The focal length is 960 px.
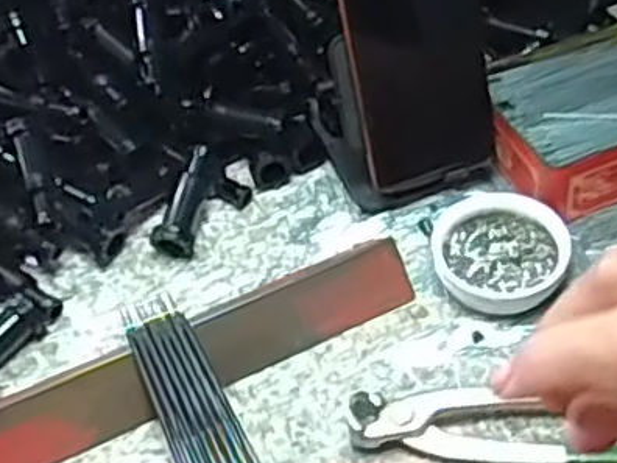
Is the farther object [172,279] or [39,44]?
[39,44]

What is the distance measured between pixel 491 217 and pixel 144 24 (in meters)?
0.239

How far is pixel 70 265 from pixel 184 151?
0.094 metres

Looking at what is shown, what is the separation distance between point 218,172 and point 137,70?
76 mm

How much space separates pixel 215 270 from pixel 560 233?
19.5 centimetres

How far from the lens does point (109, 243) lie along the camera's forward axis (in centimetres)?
55.6

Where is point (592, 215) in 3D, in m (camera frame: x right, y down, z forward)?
(0.166, -0.009, 0.547)

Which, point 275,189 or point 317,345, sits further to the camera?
point 275,189

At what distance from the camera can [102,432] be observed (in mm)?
488

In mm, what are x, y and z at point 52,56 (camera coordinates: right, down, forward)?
(-157, -108, 609)

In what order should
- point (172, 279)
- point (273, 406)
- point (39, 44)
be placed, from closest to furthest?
point (273, 406), point (172, 279), point (39, 44)

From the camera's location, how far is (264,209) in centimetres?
58.5

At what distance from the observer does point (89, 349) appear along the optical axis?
0.528m

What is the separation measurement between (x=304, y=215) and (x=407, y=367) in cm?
12.7

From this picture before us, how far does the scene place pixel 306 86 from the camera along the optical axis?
0.620m

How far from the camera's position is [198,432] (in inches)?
18.14

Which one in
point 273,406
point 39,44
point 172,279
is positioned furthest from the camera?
point 39,44

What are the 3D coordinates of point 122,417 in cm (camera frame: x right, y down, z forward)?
(-9.1, 9.2, 49.1)

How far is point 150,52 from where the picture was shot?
22.74 inches

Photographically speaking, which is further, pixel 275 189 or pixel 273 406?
pixel 275 189

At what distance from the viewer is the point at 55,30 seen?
611 mm

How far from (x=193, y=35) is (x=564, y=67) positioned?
0.763 ft

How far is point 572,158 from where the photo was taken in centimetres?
54.0
